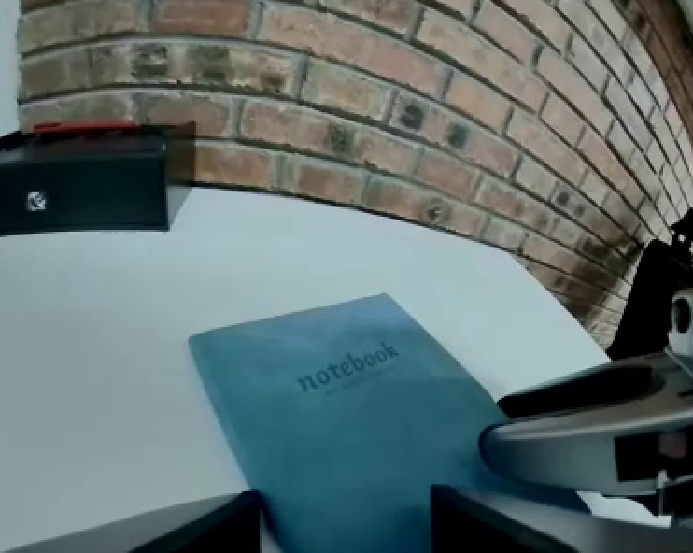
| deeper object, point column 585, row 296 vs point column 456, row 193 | Point column 585, row 296 |
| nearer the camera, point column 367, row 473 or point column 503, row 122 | Point column 367, row 473 |
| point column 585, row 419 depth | 8 cm |
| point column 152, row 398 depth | 11 cm |
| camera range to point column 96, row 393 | 10 cm |
